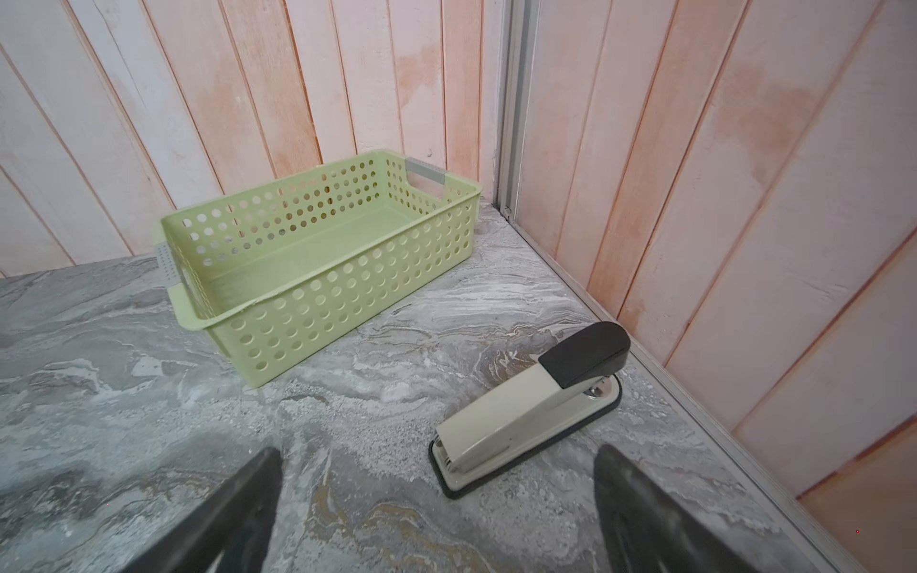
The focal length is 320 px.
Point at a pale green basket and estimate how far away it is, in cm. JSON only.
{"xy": [284, 259], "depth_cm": 40.5}
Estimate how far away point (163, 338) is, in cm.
32.0
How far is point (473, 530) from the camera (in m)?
0.19
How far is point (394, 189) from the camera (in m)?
0.48
